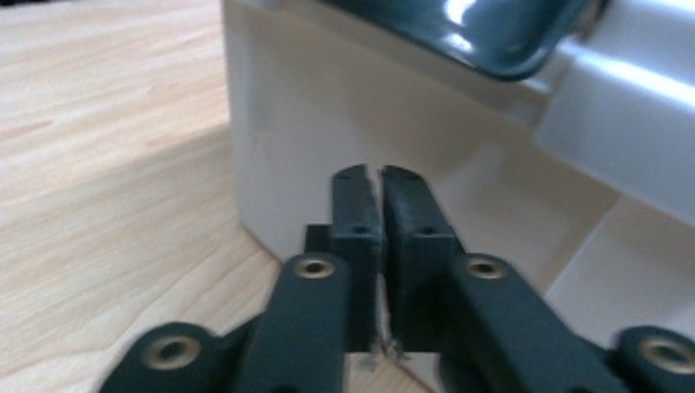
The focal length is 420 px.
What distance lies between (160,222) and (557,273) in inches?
7.07

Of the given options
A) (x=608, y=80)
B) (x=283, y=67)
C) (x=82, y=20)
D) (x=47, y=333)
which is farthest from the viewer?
(x=82, y=20)

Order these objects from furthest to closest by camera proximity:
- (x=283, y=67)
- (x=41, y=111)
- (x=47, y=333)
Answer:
(x=41, y=111) > (x=47, y=333) > (x=283, y=67)

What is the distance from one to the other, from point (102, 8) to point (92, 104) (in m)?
0.175

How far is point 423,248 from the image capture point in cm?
7.5

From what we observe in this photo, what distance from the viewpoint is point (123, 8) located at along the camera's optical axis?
1.290 ft

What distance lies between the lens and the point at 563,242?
88 millimetres

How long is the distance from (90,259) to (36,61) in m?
0.211

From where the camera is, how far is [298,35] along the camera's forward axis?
119 mm

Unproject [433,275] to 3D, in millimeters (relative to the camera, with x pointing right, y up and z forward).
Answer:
(15, -14, 76)

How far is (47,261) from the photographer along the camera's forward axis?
18.1cm

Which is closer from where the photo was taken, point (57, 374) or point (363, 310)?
point (363, 310)

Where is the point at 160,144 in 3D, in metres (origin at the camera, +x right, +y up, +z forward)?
(-0.113, 0.031, 0.251)

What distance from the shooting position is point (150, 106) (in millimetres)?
281

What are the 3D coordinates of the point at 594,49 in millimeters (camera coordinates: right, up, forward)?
(40, 24, 69)

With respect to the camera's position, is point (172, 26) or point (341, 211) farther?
point (172, 26)

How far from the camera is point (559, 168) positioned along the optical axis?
83 millimetres

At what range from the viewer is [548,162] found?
0.084 metres

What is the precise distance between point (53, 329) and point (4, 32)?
0.303 metres

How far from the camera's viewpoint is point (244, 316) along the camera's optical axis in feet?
0.578

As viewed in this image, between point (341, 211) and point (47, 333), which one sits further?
point (47, 333)

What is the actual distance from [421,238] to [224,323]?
12.4cm

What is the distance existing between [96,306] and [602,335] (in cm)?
17.6
